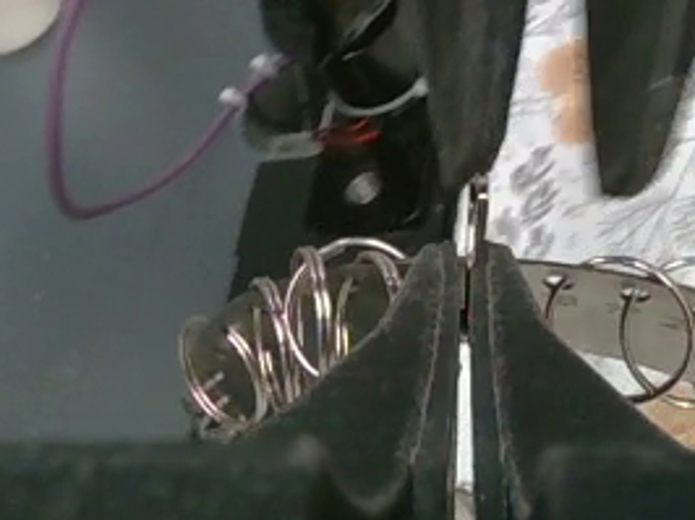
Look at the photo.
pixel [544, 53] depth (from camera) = 0.572m.
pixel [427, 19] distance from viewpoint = 0.142m.
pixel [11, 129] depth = 0.745m.
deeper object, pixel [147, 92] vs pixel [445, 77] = Pixel [147, 92].
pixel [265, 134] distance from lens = 0.633m.
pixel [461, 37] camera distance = 0.126m.
